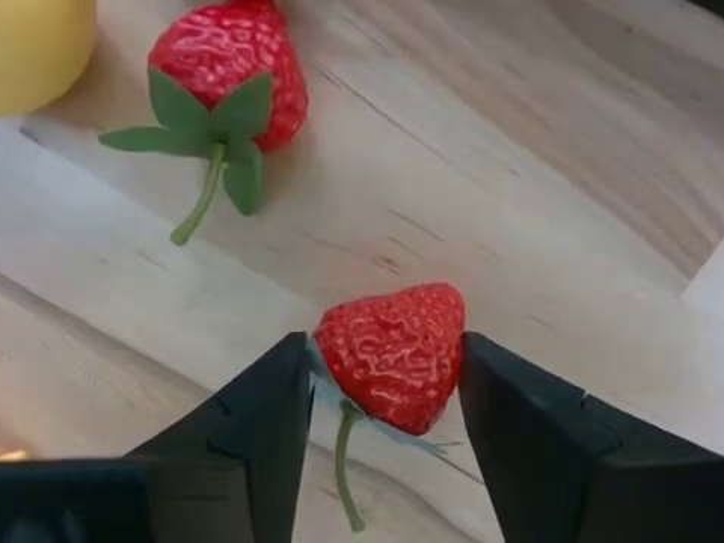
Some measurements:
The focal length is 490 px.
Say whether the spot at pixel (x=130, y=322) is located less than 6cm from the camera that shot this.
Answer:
no
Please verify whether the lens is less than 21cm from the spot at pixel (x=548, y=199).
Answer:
yes
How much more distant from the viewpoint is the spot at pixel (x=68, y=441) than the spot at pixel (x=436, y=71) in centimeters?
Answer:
3.1cm more distance.
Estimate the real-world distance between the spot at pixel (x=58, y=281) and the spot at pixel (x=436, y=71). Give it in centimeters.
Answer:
approx 11.8cm
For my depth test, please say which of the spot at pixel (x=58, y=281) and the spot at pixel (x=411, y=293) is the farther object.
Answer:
The spot at pixel (x=58, y=281) is farther.
